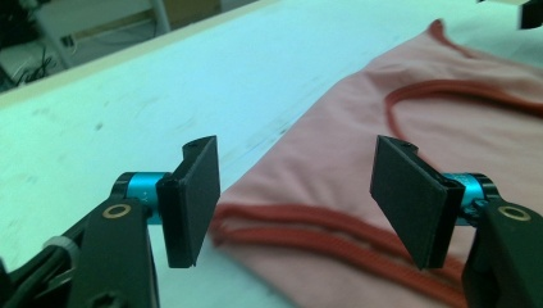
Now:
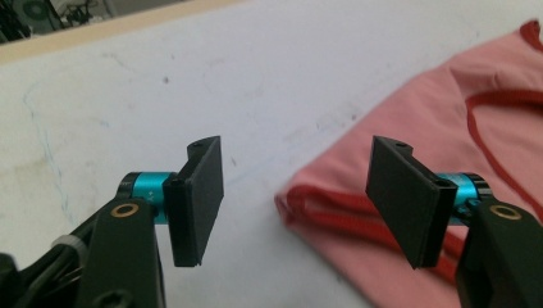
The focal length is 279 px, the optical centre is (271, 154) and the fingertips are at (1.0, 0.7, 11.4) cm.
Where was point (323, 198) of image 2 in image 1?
[244, 213]
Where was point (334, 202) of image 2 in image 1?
[255, 215]
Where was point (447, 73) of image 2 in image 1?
[363, 77]
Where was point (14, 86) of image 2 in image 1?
out of view
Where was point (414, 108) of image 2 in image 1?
[333, 113]
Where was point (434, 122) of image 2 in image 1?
[351, 123]
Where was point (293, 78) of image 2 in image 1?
[225, 104]
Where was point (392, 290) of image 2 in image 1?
[321, 295]
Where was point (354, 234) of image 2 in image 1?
[279, 244]
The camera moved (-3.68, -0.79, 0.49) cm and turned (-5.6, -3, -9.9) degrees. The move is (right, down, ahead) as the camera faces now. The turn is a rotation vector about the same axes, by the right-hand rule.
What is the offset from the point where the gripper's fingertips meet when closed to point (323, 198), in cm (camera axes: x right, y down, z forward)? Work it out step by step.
In image 1: (244, 213)
Lens distortion: small
With the camera's turn undone = (244, 213) rotated by (5.6, 3, 9.9) degrees = (252, 181)
Parallax in x = 252 − 323 = -71 px
Pixels from centre = 252 − 271 = -19 px
Depth = (focal length × move right − pixels from centre × move ahead) ÷ parallax = (279 × (-3.68) − (-19) × 0.49) ÷ (-71) = (-1026.72 − (-9.31)) ÷ (-71) = -1017.41 ÷ (-71) = 14.3 cm
Right of the camera = (x − centre x) × depth ÷ focal length = (323 − 271) × 14.3 ÷ 279 = 2.7 cm
Down from the camera = (y − centre y) × depth ÷ focal length = (198 − 154) × 14.3 ÷ 279 = 2.3 cm
Offset = (right, down, depth) − fingertips = (2.7, 2.3, 14.3) − (1.0, 0.7, 11.4) = (1.7, 1.6, 2.9) cm
If I closed now, would that point be between the fingertips? no
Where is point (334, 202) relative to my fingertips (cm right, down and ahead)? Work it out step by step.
In image 1: (255, 215)
Lens distortion: small
With the camera's turn undone = (255, 215) rotated by (5.6, 3, 9.9) degrees = (262, 185)
Parallax in x = 262 − 334 = -72 px
Pixels from centre = 262 − 271 = -9 px
Depth = (focal length × move right − pixels from centre × move ahead) ÷ parallax = (279 × (-3.68) − (-9) × 0.49) ÷ (-72) = (-1026.72 − (-4.41)) ÷ (-72) = -1022.31 ÷ (-72) = 14.2 cm
Right of the camera = (x − centre x) × depth ÷ focal length = (334 − 271) × 14.2 ÷ 279 = 3.2 cm
Down from the camera = (y − centre y) × depth ÷ focal length = (202 − 154) × 14.2 ÷ 279 = 2.4 cm
Offset = (right, down, depth) − fingertips = (3.2, 2.4, 14.2) − (1.0, 0.7, 11.4) = (2.2, 1.7, 2.8) cm
If I closed now, would that point be between the fingertips? no
